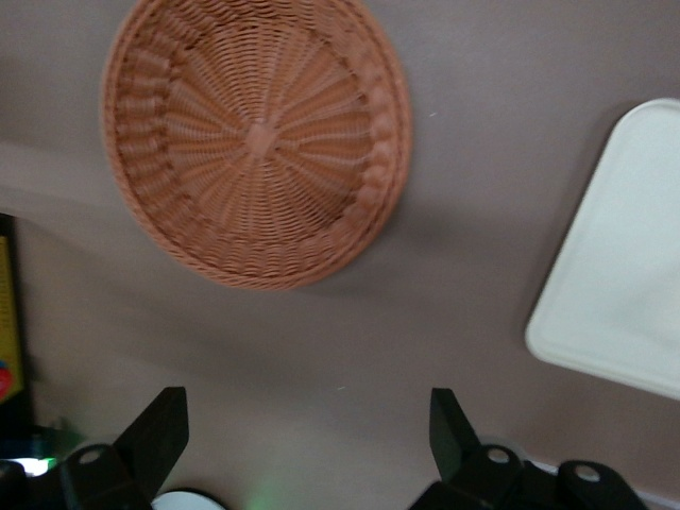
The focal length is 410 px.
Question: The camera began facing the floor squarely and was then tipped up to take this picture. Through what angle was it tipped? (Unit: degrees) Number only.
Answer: 20

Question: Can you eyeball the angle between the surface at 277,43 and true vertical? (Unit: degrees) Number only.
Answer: 87

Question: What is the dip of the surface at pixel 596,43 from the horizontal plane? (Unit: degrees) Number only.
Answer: 0

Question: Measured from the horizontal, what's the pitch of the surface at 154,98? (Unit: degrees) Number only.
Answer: 55

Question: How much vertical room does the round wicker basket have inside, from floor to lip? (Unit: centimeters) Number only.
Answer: 4.2

